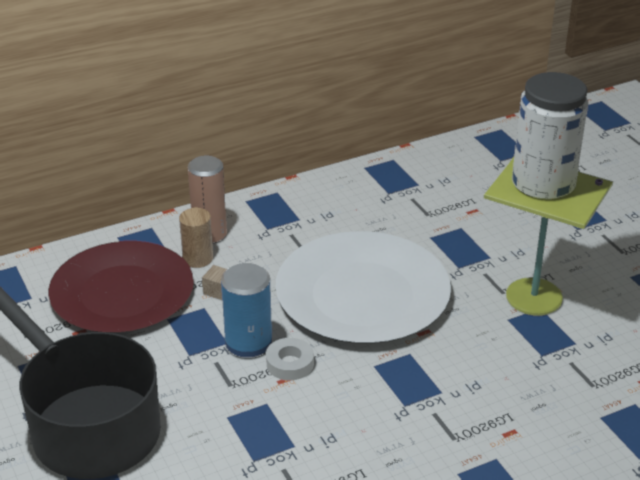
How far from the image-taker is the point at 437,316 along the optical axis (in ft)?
5.678

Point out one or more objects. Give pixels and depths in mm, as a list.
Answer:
- jar [550,135]: 1588 mm

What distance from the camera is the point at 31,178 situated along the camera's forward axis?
2160 mm

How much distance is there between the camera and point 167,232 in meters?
1.925

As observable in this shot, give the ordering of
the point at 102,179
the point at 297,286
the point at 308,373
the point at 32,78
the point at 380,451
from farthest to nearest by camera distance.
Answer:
1. the point at 102,179
2. the point at 32,78
3. the point at 297,286
4. the point at 308,373
5. the point at 380,451

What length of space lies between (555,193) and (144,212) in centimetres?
93.1

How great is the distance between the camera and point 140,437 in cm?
151.9

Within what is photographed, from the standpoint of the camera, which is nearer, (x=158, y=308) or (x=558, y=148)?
(x=558, y=148)

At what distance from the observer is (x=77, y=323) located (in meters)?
1.728

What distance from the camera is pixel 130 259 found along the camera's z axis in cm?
185.8

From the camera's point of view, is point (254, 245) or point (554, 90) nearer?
point (554, 90)

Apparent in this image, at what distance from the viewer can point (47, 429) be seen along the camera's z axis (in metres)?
1.477

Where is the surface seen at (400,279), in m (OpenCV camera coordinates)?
(0.120, 0.059, 1.826)

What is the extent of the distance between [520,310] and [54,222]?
2.990 feet

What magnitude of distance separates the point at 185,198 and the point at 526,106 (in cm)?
91.9

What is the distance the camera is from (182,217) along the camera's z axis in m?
1.821

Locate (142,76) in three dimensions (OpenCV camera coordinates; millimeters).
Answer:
(-311, -286, 2148)

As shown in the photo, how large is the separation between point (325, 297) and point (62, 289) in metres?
0.385
